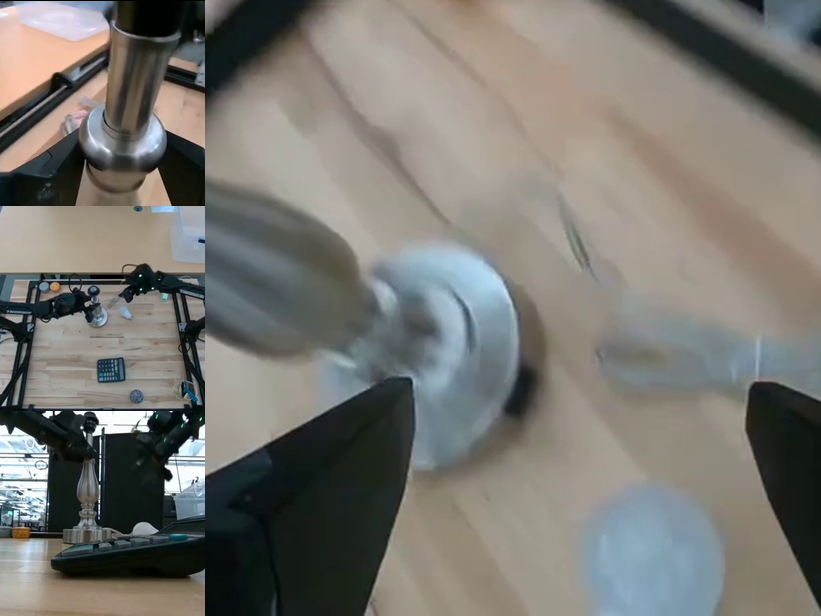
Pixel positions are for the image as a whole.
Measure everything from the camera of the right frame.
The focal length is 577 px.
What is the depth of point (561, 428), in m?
0.30
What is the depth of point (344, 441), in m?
0.08
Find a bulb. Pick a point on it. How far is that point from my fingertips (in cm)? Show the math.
Where the fingertips would meet: pixel (584, 397), depth ≈ 10.9 cm
Bulb: pixel (653, 549), depth ≈ 26.2 cm
Ahead = object depth − fingertip depth = 26.2 − 10.9 = 15.3 cm
Right of the fingertips ≈ 4.6 cm
Down from the fingertips ≈ 9.5 cm
Distance = √(ahead² + right² + down²) = √(15.3² + 4.6² + 9.5²) = 18.6 cm
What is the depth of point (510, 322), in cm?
30.6
